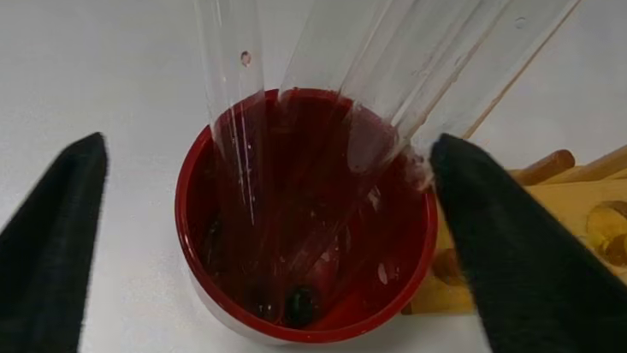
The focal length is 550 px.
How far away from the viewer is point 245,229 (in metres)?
0.209

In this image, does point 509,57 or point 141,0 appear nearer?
point 141,0

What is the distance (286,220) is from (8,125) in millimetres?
151

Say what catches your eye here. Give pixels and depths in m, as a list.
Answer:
- red cup [308,242]: 0.216 m

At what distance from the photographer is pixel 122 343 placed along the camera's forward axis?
0.231m

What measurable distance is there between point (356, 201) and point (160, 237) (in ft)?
0.324

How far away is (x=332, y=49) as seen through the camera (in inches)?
11.78

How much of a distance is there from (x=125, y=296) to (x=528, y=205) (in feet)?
0.615

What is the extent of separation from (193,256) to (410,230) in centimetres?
7.0

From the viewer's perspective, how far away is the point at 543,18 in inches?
13.07

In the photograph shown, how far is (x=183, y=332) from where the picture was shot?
9.35 inches

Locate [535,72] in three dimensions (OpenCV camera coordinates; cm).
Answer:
(11.8, -5.6, 31.8)

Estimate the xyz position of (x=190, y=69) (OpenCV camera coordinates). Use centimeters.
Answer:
(-6.4, -5.6, 28.1)

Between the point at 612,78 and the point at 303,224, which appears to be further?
the point at 612,78

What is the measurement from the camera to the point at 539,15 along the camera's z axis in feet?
1.088

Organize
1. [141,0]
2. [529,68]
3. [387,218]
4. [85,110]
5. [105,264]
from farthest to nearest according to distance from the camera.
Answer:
1. [529,68]
2. [141,0]
3. [85,110]
4. [105,264]
5. [387,218]

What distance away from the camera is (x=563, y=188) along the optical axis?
0.193m

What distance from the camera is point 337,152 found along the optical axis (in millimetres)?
200
